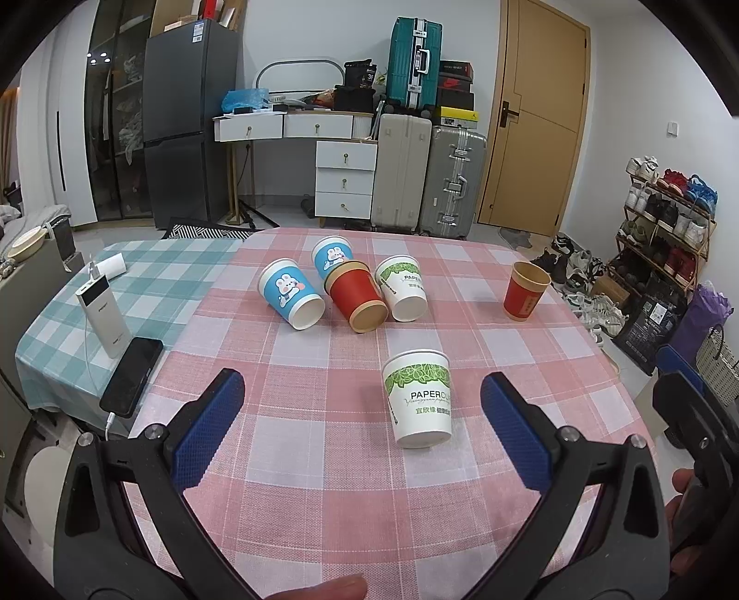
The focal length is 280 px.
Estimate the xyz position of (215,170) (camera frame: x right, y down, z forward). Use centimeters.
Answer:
(-98.1, -81.8, 159.1)

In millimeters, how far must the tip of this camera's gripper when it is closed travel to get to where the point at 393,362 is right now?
155

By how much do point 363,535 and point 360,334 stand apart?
26.0 cm

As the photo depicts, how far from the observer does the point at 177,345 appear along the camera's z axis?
32.8 centimetres

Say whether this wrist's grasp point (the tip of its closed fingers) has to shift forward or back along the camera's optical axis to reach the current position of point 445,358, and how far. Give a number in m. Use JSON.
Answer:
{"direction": "forward", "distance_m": 0.149}

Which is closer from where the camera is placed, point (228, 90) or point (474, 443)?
point (474, 443)

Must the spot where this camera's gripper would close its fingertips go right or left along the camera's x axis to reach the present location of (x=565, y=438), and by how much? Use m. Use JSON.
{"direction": "right", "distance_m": 0.062}

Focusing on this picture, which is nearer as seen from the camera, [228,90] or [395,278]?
[395,278]

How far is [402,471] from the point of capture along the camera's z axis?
0.232m

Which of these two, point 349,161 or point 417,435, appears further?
point 349,161

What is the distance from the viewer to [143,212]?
1677 mm

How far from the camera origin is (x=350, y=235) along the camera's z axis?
0.660 m

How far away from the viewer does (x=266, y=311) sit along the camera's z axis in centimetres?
40.8

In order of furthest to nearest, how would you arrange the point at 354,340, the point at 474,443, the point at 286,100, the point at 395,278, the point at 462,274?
the point at 286,100 → the point at 462,274 → the point at 395,278 → the point at 354,340 → the point at 474,443

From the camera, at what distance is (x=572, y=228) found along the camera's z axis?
7.137ft

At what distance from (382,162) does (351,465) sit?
1590mm

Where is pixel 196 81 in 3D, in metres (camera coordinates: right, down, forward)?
(-0.995, -1.260, 1.117)

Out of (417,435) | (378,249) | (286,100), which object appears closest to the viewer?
(417,435)

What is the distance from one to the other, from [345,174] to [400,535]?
1673 millimetres

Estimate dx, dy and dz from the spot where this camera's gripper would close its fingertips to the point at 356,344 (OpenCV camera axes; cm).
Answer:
(-0.8, 3.4, 24.1)

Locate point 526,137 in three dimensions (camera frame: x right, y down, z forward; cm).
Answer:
(137.7, -130.9, 184.2)

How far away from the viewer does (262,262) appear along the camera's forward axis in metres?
0.522

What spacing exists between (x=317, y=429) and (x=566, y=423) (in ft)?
1.023

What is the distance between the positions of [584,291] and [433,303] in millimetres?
1558

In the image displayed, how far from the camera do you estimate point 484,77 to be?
5.180ft

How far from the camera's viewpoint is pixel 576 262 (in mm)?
1761

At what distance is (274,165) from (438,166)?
47.59 inches
